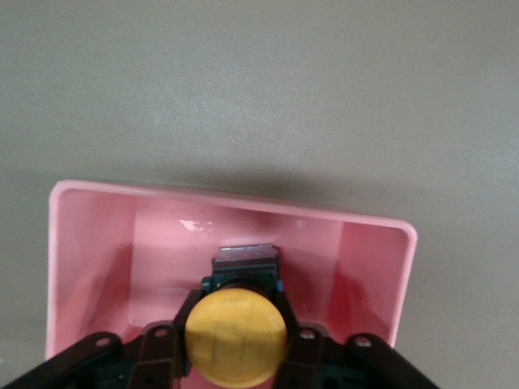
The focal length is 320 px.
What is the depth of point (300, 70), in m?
0.18
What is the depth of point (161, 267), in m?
0.19
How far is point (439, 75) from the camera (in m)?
0.18
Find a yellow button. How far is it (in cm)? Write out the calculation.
Location: (235, 327)
Opposite edges: (185, 338), (286, 338)
Apparent size = 286 − 185 = 101 px
True size ≈ 4.0 cm
Depth = focal length × true size ÷ apparent size = 320 × 4.0 ÷ 101 = 12.7 cm
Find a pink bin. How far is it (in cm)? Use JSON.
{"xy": [130, 247], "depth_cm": 18.7}
